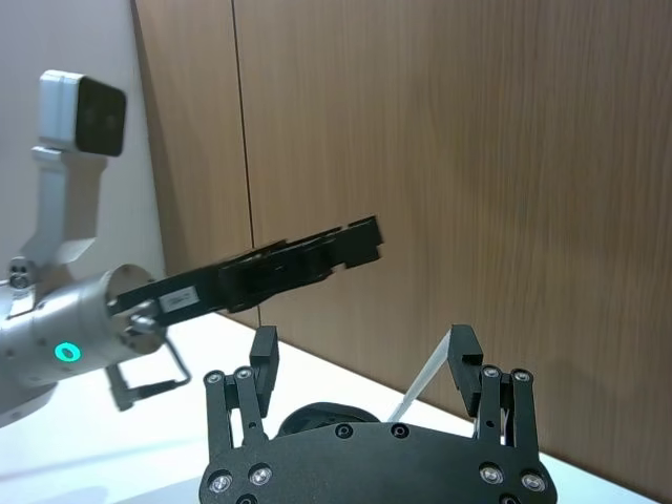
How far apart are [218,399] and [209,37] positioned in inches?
25.69

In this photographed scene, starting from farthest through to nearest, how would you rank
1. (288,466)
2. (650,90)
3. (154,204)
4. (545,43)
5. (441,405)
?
(154,204)
(441,405)
(545,43)
(650,90)
(288,466)

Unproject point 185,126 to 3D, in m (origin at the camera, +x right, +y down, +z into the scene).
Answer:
(-0.277, -0.229, 0.758)

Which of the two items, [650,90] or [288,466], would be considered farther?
[650,90]

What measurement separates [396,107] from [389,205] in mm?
104

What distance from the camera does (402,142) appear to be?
43.7cm

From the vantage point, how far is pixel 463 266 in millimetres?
416

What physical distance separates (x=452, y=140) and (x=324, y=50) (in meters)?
0.20

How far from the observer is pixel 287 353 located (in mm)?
626

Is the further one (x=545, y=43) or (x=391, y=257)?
(x=391, y=257)

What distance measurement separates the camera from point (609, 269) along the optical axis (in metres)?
0.32

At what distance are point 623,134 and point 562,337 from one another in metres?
0.17

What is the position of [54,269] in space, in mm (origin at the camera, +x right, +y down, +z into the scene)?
(-178, 11, 259)

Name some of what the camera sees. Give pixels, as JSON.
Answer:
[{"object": "straw", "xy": [422, 383]}]

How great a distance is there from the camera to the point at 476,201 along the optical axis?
39.2 cm

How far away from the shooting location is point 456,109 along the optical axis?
0.39m

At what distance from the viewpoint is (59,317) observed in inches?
9.53

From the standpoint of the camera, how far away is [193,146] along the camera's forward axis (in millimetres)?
748
